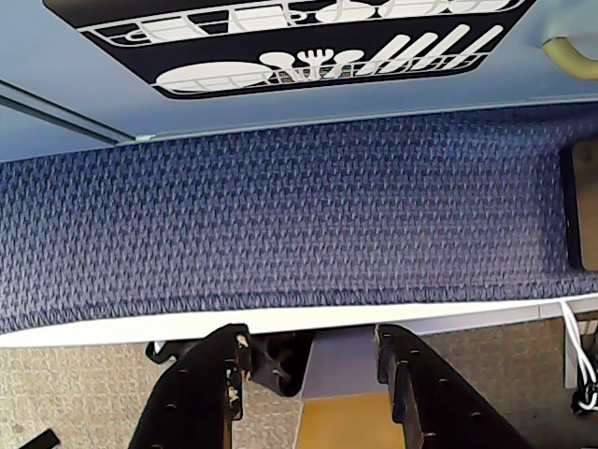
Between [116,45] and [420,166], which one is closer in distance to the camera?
[116,45]

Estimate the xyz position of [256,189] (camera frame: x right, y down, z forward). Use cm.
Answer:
(-3.1, -1.5, 29.6)

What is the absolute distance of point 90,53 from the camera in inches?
7.28

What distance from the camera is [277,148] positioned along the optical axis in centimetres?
29.4

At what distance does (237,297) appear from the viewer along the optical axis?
29.8cm

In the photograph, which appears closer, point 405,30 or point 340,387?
point 405,30

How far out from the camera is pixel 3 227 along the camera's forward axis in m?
0.298

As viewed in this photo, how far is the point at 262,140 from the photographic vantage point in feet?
0.967

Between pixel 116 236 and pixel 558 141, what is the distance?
0.721 feet

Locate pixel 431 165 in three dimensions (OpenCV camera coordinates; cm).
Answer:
(5.3, -2.7, 29.3)

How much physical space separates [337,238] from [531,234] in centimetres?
9.4

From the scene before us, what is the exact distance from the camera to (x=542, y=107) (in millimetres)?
287

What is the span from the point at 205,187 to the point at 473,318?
22.8 cm

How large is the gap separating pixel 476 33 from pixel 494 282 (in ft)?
0.463

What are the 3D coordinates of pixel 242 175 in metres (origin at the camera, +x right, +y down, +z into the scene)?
(-0.038, -0.022, 0.296)

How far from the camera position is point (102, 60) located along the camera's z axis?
191mm

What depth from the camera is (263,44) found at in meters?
0.190

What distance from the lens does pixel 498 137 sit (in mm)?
290

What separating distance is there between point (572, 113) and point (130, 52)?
0.204 meters
